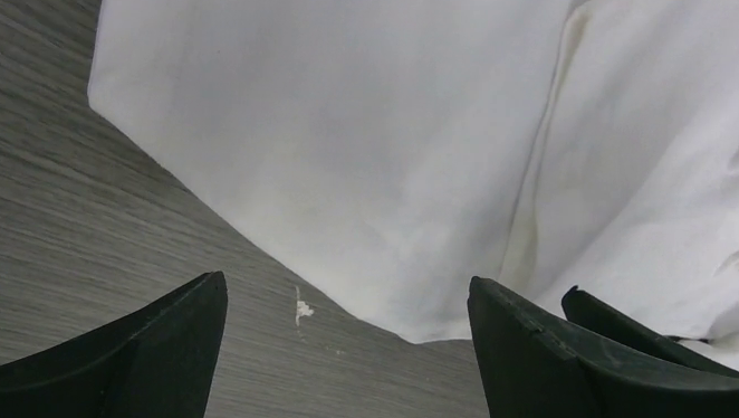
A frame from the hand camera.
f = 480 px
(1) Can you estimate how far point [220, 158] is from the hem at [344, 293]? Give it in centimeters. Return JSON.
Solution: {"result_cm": 8.8}
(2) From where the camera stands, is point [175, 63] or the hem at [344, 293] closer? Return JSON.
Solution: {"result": "point [175, 63]"}
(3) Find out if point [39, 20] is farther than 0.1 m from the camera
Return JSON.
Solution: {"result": true}
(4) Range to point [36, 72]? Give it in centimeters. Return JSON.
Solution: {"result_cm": 13.5}
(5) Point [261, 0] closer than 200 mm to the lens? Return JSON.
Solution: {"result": true}
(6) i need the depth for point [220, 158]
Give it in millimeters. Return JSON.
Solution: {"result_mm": 167}
